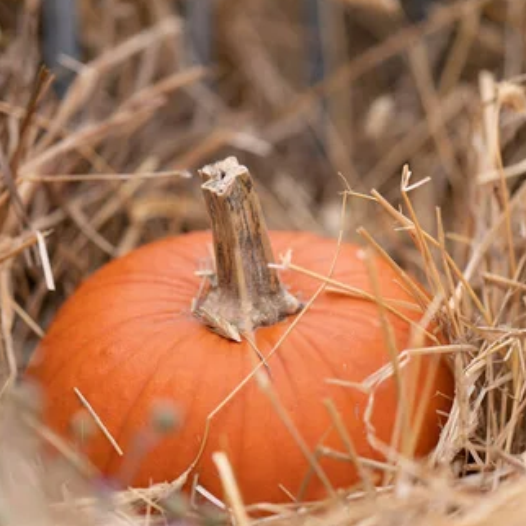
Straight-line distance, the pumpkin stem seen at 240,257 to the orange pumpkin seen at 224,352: 4.2 cm.
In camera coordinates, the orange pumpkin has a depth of 66.6 cm.
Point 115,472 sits 66.0 cm from the camera.
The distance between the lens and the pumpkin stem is 67.5 cm.
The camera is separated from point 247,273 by 68.1 cm.
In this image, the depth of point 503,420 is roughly 67.3 cm.
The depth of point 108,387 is 66.8 cm.
